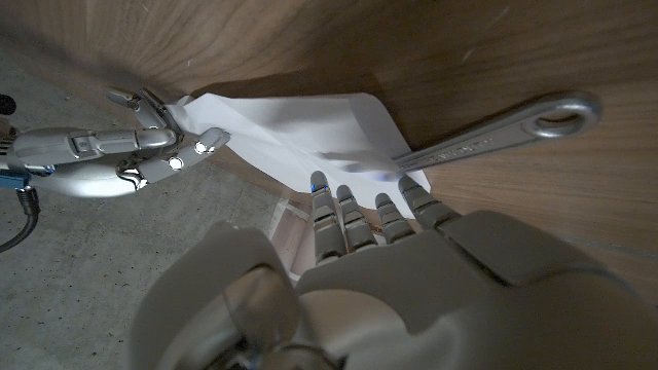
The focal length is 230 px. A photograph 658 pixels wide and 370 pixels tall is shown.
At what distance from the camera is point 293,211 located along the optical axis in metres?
0.949

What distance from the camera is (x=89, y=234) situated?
0.602 m

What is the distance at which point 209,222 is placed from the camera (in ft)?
2.688

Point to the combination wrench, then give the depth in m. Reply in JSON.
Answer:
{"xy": [494, 135], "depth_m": 0.120}

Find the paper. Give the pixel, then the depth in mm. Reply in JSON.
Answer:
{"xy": [299, 127], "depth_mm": 185}

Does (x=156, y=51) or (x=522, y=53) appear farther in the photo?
(x=156, y=51)

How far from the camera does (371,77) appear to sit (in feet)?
0.406

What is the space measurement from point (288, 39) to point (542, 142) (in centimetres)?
13.5

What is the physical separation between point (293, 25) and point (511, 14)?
0.283ft

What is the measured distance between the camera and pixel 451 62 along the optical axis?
97 mm

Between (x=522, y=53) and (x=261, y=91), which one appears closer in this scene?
(x=522, y=53)

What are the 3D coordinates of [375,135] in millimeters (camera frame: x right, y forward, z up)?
(36, 160, 35)

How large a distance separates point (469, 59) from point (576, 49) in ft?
0.101

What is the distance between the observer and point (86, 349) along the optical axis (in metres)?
0.626

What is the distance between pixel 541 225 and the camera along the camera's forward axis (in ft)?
0.730

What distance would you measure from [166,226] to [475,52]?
86.1cm

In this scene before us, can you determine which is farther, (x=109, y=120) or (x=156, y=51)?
(x=109, y=120)

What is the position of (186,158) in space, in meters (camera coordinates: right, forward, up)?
(-0.154, 0.257, 0.033)

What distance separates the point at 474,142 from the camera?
13.2 centimetres
